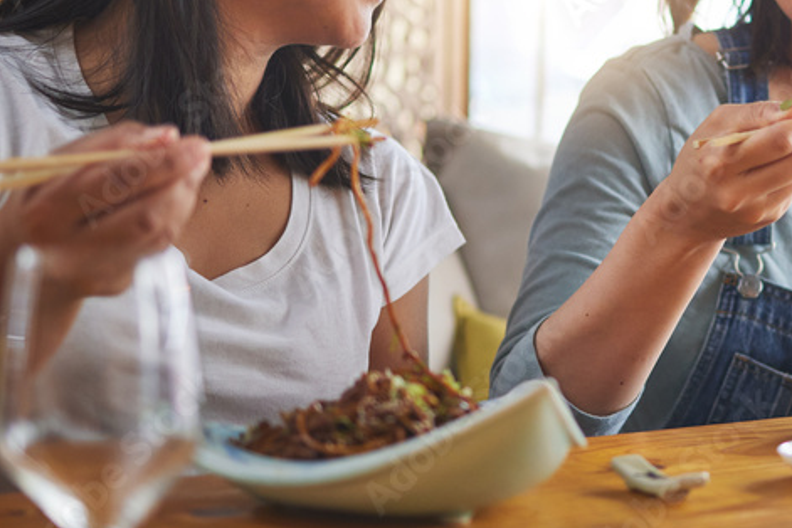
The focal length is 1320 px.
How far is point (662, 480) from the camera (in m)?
1.089
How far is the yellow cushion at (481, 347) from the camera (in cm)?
276.4
